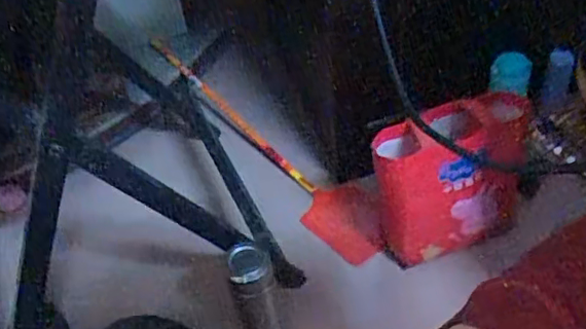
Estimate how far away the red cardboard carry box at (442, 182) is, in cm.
98.2
